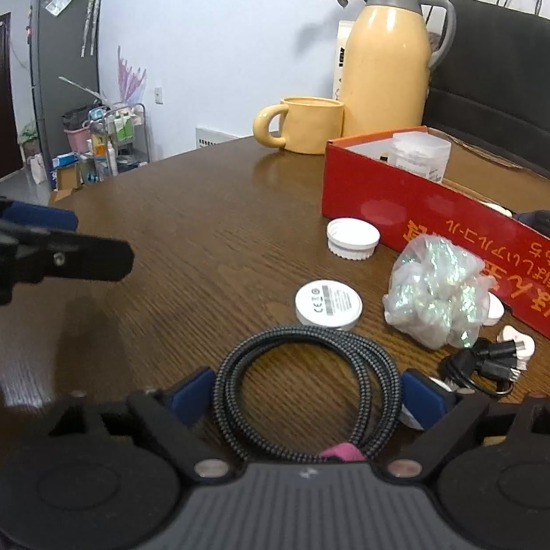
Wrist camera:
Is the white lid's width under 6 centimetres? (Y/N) Y
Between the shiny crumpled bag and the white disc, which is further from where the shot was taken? the white disc
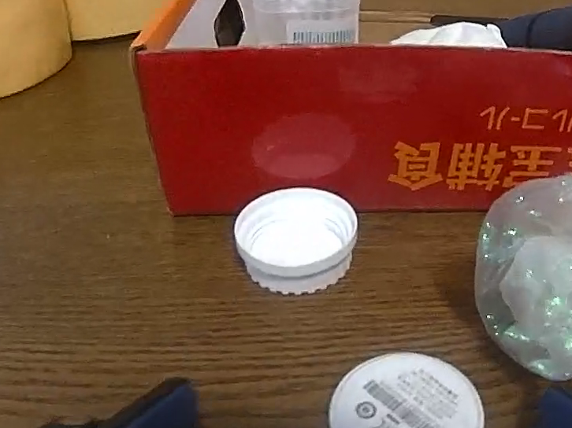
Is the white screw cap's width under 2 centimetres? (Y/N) N
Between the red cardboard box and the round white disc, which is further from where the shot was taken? the red cardboard box
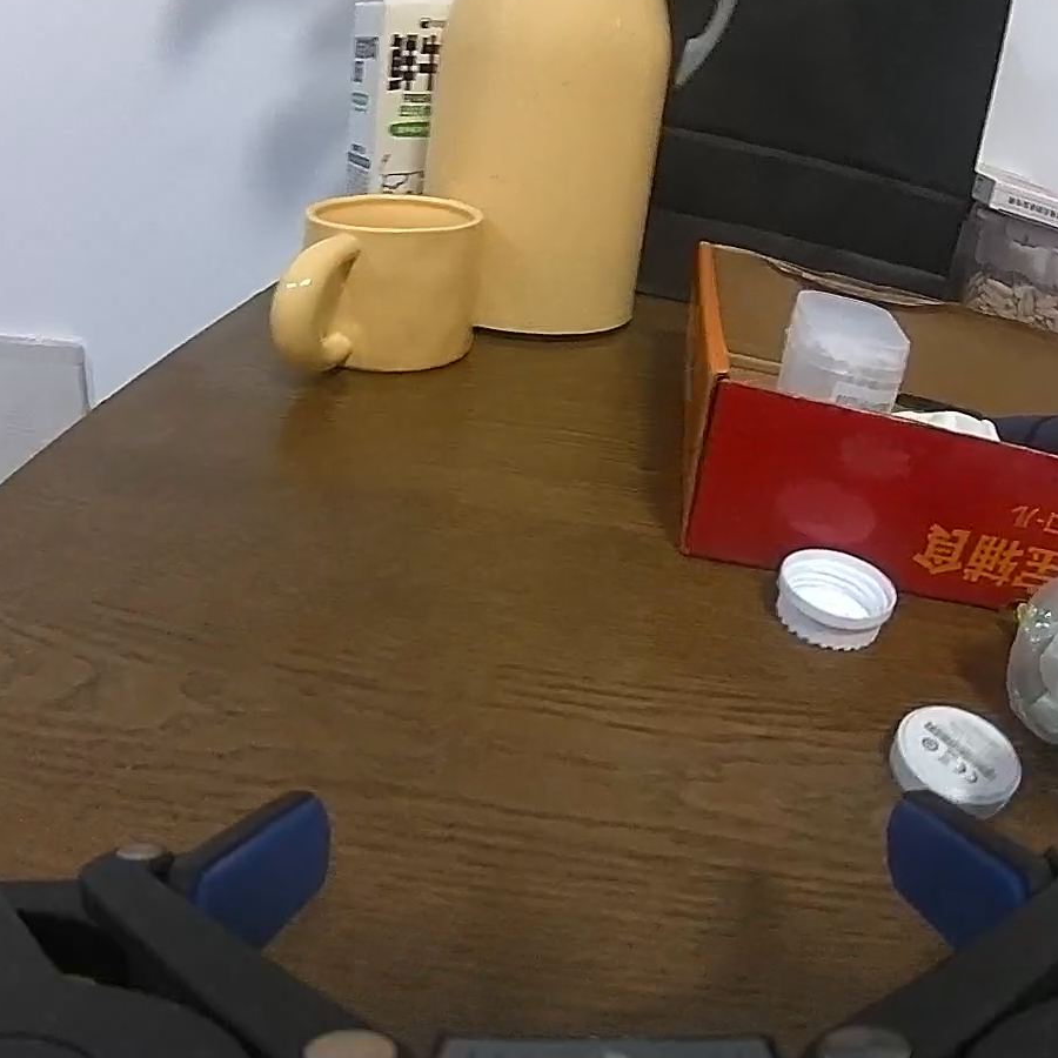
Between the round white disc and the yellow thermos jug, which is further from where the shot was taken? the yellow thermos jug
